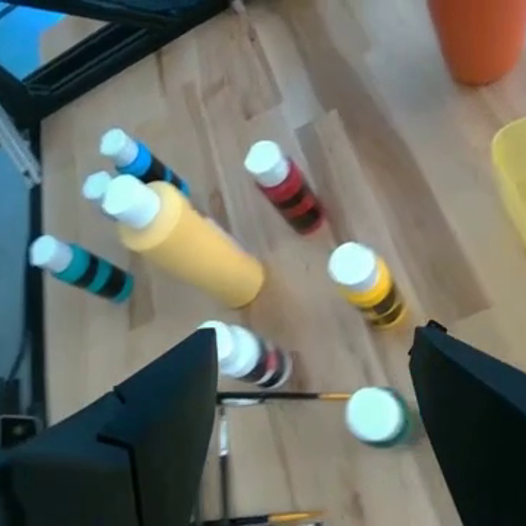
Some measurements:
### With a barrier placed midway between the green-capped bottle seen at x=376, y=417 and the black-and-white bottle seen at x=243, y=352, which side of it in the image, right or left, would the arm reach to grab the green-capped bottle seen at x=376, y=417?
right

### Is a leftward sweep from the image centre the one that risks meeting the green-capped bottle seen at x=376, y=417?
no

